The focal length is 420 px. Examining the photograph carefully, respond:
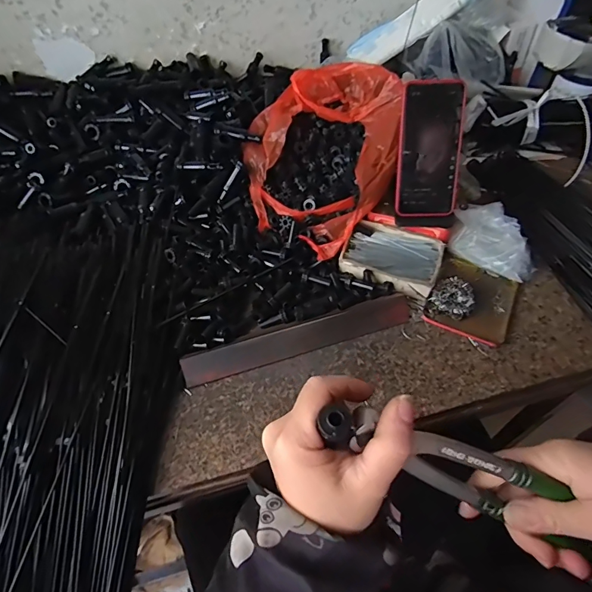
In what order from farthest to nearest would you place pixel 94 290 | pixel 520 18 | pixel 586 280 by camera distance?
1. pixel 520 18
2. pixel 586 280
3. pixel 94 290

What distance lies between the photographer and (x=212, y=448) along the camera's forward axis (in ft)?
1.48

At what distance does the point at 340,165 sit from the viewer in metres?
0.62

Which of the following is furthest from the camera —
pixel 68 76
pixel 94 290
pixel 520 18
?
pixel 520 18

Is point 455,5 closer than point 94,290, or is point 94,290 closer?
point 94,290

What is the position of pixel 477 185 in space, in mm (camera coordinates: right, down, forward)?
(302, -184, 694)

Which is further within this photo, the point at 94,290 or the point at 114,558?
the point at 94,290

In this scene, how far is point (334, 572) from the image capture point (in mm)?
227

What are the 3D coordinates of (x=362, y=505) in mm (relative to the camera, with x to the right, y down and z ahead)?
(36, 113, 225)

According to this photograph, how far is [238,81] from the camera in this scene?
0.76 metres

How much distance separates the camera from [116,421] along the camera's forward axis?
43.3 centimetres

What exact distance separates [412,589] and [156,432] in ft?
1.05

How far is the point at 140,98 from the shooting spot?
0.67 meters

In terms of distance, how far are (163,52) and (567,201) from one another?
701 mm

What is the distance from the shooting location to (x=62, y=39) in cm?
66.2

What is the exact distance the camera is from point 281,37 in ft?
2.48

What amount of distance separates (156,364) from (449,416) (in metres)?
0.34

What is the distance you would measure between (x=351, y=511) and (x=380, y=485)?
2.2 cm

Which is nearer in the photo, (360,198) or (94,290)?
(94,290)

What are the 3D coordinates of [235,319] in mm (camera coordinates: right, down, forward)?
(-77, 30, 534)

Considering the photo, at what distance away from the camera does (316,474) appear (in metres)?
0.22

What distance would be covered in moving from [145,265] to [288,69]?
1.665ft

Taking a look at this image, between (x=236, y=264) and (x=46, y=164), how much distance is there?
0.35m
